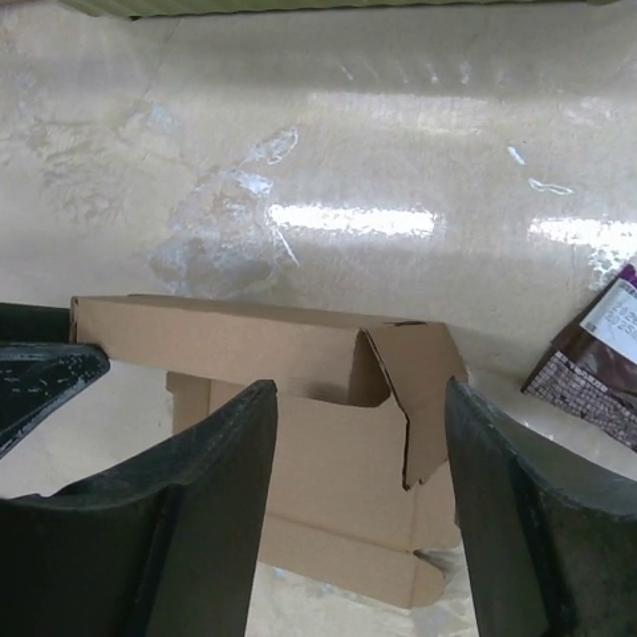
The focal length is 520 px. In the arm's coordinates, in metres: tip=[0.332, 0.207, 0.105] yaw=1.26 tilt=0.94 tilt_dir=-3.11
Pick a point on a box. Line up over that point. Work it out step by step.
Box: at (360, 498)
Spot straight below the gripper: (368, 386)
Offset right in the picture ≈ -0.043 m
Offset up in the picture ≈ -0.068 m
Picture right, in the arm's axes = (cos(yaw), sin(yaw)) = (cos(1.26), sin(1.26)) = (0.306, 0.952)
Picture up, in the arm's axes = (-sin(yaw), cos(yaw)) = (-0.952, 0.306)
Move = offset right × picture right + offset up × picture up = -0.043 × (0.306, 0.952) + (-0.068) × (-0.952, 0.306) = (0.052, -0.062) m
Goal = tip + move = (0.332, 0.207) + (0.052, -0.062) = (0.384, 0.145) m
Distance to move = √(0.052² + (-0.062)²) = 0.081 m
Lined up before moving (within 0.02 m)? 0.081 ≥ 0.02, so no
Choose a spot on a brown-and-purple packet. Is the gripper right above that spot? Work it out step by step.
Brown-and-purple packet: at (625, 370)
Spot straight below the gripper: (368, 386)
Offset right in the picture ≈ 0.071 m
Offset up in the picture ≈ 0.002 m
Picture right, in the arm's axes = (cos(yaw), sin(yaw)) = (cos(1.26), sin(1.26)) = (0.306, 0.952)
Picture up, in the arm's axes = (-sin(yaw), cos(yaw)) = (-0.952, 0.306)
Move = offset right × picture right + offset up × picture up = 0.071 × (0.306, 0.952) + 0.002 × (-0.952, 0.306) = (0.020, 0.068) m
Goal = tip + move = (0.332, 0.207) + (0.020, 0.068) = (0.352, 0.275) m
Distance to move = √(0.020² + 0.068²) = 0.071 m
Lined up (within 0.02 m)? 0.071 ≥ 0.02, so no
